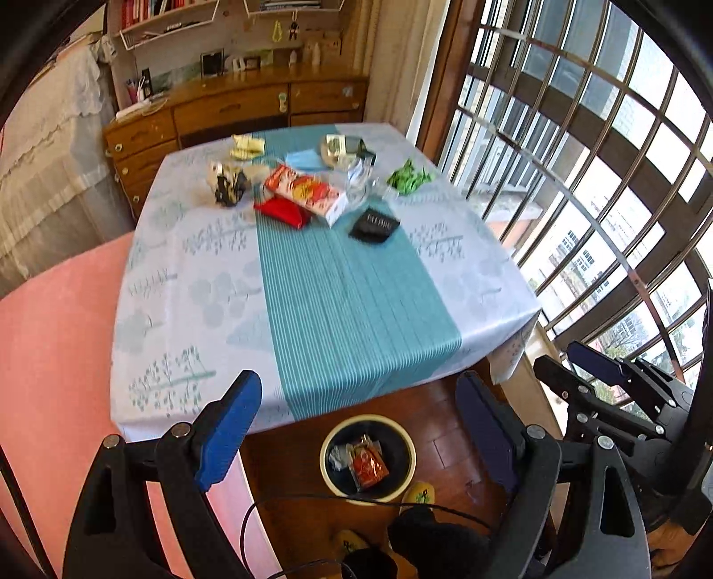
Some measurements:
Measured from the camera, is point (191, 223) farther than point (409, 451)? no
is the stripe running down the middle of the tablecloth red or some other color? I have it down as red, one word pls Teal
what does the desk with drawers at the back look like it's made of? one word Wood
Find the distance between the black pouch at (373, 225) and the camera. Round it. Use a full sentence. The black pouch at (373, 225) has a depth from the camera of 42 cm.
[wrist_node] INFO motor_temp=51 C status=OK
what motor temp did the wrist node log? 51 C
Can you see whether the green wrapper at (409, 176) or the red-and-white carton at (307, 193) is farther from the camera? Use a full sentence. As for the green wrapper at (409, 176) and the red-and-white carton at (307, 193), the farther away is the green wrapper.
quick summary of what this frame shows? A cloth-covered table with a pile of wrappers and packets near its far end, a bin on the floor below, a barred window on the right, and black gripper arms in the foreground.
